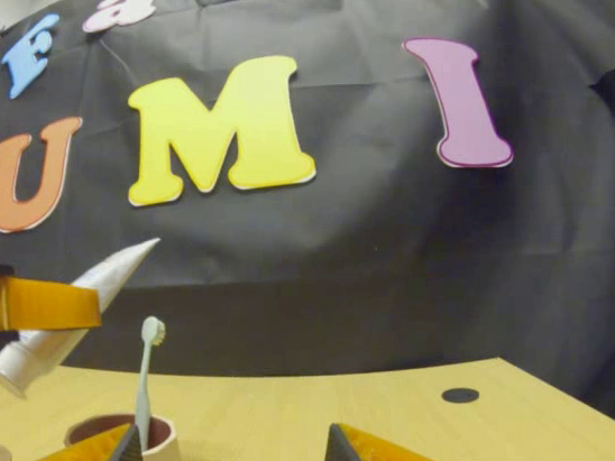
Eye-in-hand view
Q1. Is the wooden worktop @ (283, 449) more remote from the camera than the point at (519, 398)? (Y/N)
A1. N

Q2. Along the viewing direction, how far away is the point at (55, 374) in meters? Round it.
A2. 0.50 meters

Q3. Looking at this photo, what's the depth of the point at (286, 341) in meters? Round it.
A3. 0.56 meters

